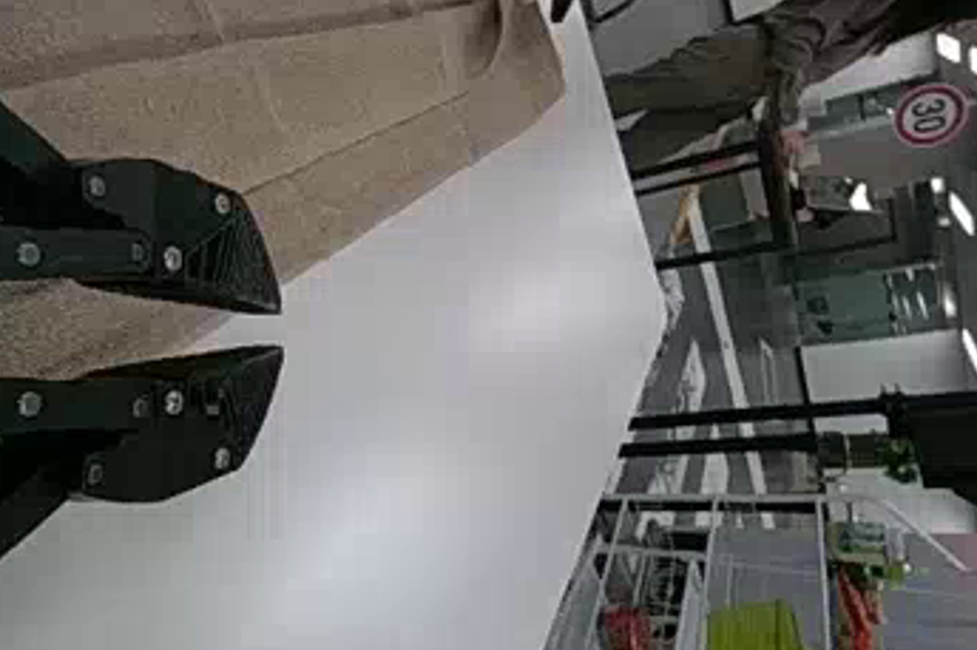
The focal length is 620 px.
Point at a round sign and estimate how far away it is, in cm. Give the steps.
Position in the image: (932, 109)
Opposite edges: (896, 114), (967, 114)
Size in pixels = 967 - 896 = 71 px
Real size ≈ 47.9 cm
Depth = focal length × real size / size in pixels = 620 × 47.9 / 71 = 418.3 cm
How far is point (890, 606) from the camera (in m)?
1.956
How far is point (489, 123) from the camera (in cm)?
51.9
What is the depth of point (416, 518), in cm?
39.0
